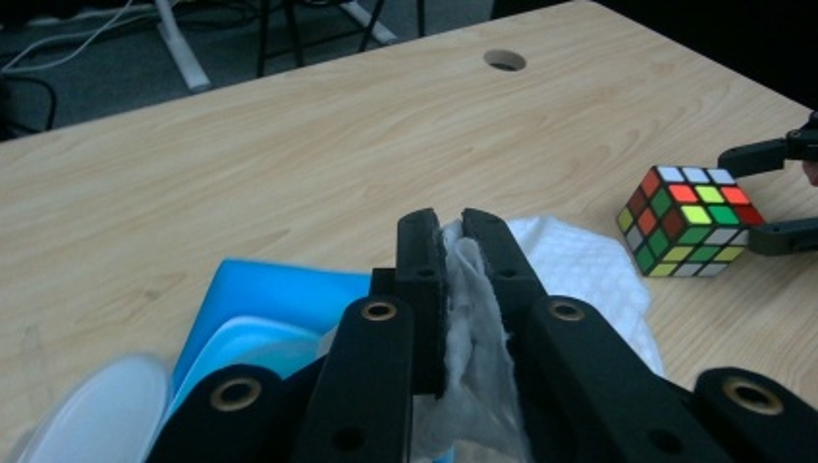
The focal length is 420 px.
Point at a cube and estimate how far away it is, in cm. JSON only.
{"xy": [689, 217], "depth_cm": 25.8}
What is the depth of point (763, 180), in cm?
37.8
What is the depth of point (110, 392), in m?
0.15
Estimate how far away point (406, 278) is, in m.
0.08
